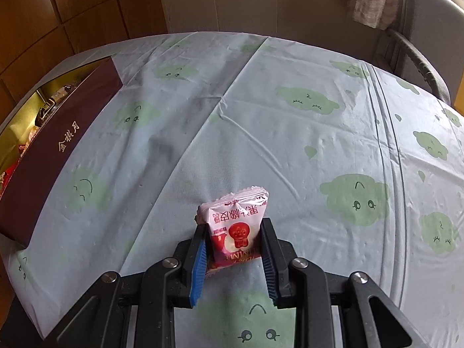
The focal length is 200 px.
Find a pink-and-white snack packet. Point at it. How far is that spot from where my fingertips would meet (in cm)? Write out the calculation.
Where the fingertips would meet: at (235, 226), depth ≈ 12.9 cm
Pink-and-white snack packet: at (234, 217), depth ≈ 10.6 cm
Ahead = object depth - fingertip depth = 10.6 - 12.9 = -2.3 cm
Right of the fingertips ≈ -0.1 cm
Down from the fingertips ≈ -1.2 cm
Total distance = √(ahead² + right² + down²) = √((-2.3)² + (-0.1)² + (-1.2)²) = 2.6 cm
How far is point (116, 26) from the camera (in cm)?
80.3
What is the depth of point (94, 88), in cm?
20.2
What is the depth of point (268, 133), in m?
0.176
